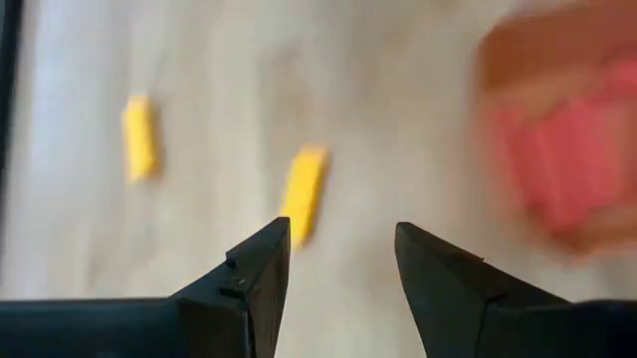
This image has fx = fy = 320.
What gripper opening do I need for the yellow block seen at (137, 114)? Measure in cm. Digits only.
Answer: 2.7
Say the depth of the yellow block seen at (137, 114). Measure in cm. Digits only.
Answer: 31.3
